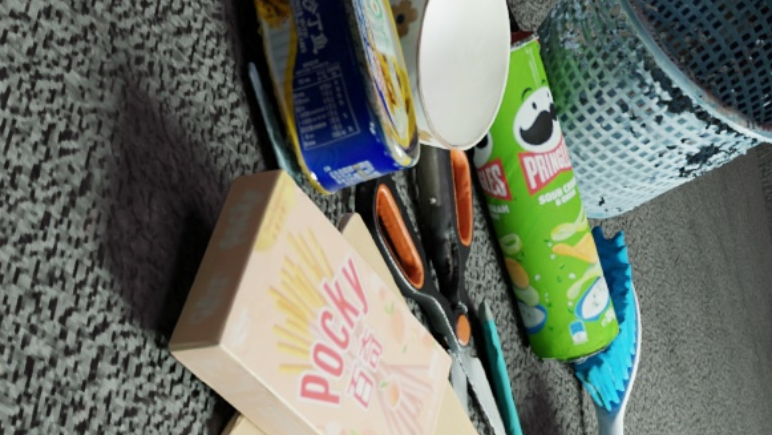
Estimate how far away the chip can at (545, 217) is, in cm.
88.0
